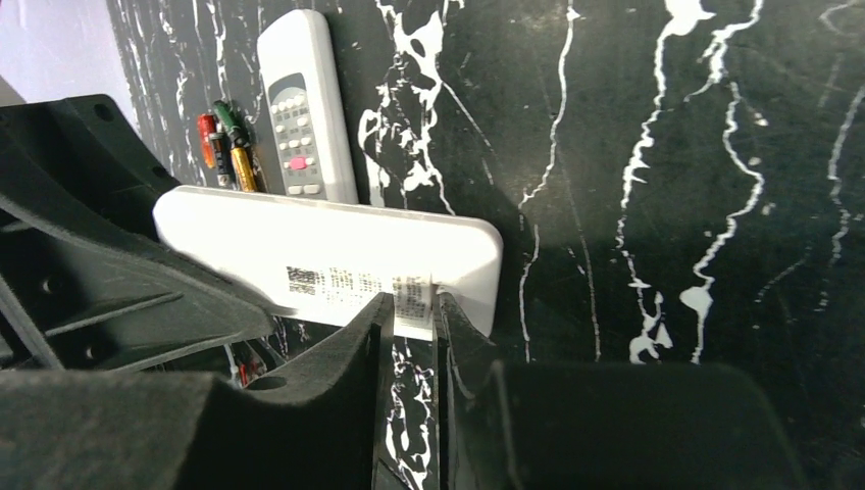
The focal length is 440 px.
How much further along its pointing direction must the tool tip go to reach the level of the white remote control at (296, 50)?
approx. 11.9 cm
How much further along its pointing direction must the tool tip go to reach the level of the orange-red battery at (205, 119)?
approx. 22.8 cm
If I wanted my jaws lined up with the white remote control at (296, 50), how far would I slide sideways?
left by 5.4 cm
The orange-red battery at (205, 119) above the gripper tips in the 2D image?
yes
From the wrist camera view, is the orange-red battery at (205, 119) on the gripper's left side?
yes
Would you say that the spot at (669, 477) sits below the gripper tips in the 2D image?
yes
